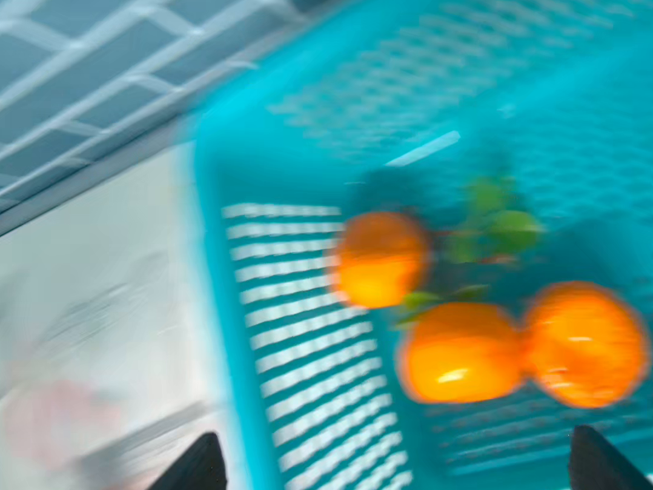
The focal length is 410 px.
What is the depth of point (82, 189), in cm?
41.1
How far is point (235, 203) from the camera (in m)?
0.22
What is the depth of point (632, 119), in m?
0.23
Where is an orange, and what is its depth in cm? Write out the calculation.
Position in the image: (588, 345)
Opposite edges: (525, 346), (649, 344)
Apparent size = √((649 − 525)² + (346 − 344)²) = 124 px
Real size ≈ 5.6 cm
Depth = focal length × real size ÷ apparent size = 410 × 5.6 ÷ 124 = 18.5 cm
